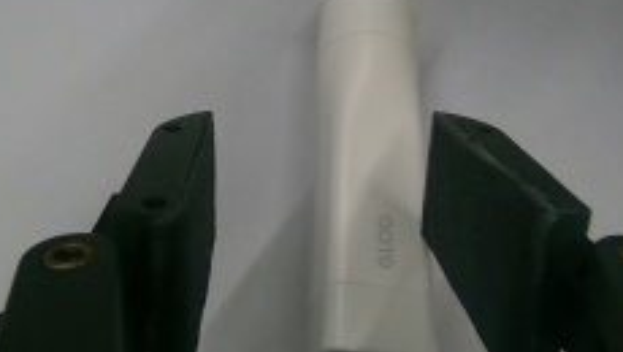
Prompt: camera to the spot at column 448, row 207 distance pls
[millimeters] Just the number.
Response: 94

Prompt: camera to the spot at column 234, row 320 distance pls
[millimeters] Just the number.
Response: 119

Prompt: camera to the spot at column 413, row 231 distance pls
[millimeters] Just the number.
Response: 102

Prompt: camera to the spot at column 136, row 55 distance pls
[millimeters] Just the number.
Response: 154

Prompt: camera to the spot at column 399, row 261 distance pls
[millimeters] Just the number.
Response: 99

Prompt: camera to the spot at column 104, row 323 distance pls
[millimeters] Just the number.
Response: 60

